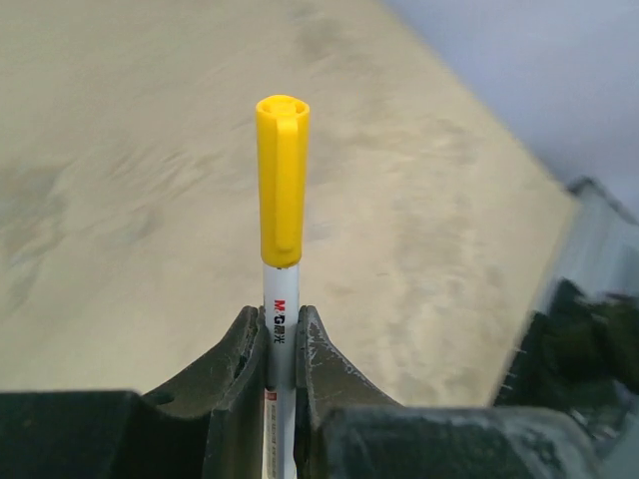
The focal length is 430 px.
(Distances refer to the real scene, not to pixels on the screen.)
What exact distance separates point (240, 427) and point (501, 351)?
457 mm

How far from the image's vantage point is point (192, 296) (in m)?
0.350

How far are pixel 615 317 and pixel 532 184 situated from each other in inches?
10.11

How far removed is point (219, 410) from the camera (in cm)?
6.1

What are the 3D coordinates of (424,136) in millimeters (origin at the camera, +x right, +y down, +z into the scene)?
(131, -129, 542)

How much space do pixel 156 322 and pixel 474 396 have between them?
1.021 feet

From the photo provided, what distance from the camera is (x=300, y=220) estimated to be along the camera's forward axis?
10.9 cm

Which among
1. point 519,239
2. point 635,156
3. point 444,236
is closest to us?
point 444,236

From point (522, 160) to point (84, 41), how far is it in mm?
555

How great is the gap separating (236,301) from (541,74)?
0.516 metres

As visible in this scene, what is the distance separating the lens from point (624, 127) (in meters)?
0.577

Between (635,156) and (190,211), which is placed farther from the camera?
(635,156)

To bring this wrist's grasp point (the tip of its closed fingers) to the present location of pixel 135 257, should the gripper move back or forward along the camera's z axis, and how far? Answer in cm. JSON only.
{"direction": "forward", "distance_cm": 19.5}

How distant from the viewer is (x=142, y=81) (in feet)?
1.332

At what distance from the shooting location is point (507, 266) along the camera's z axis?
517 mm

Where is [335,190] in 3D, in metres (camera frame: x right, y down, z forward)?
(0.017, -0.052, 0.452)

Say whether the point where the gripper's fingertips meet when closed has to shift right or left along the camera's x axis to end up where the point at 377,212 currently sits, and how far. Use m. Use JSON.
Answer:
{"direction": "right", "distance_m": 0.074}

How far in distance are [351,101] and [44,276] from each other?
369 millimetres

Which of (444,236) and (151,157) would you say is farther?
(444,236)

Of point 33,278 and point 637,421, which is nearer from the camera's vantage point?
point 33,278

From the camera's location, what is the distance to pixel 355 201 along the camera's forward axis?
45.8cm

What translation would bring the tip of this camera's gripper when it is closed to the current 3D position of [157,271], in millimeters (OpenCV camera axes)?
(-121, 1, 198)

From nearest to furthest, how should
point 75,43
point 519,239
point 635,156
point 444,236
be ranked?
point 75,43, point 444,236, point 519,239, point 635,156

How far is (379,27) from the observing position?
0.588 m

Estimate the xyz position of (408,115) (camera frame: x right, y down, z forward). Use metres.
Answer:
(0.112, -0.156, 0.545)

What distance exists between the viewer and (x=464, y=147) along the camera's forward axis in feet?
1.859

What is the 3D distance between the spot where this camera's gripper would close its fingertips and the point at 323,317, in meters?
0.249
